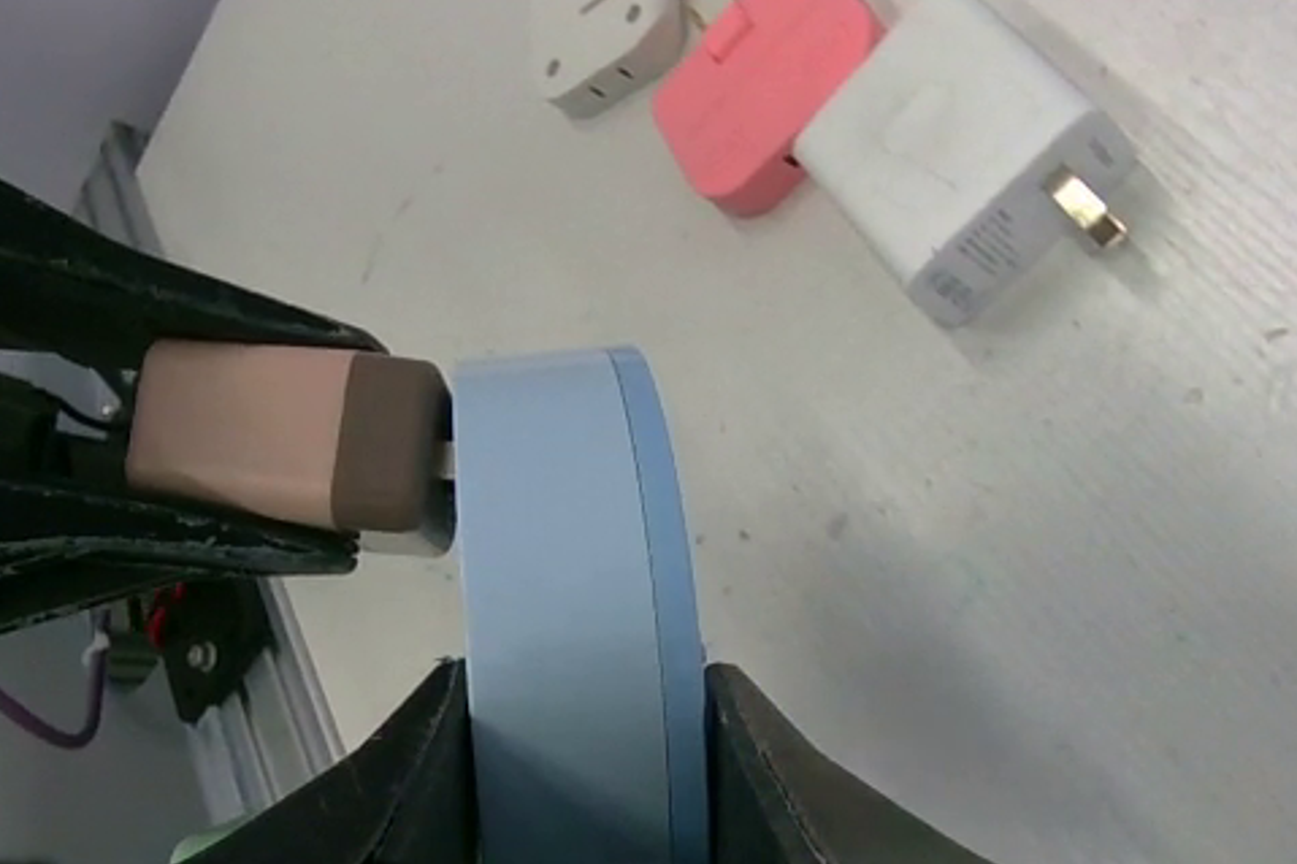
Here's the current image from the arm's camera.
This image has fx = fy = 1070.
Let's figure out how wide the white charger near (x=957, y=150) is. 62mm
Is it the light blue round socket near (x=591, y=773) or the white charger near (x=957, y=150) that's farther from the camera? The white charger
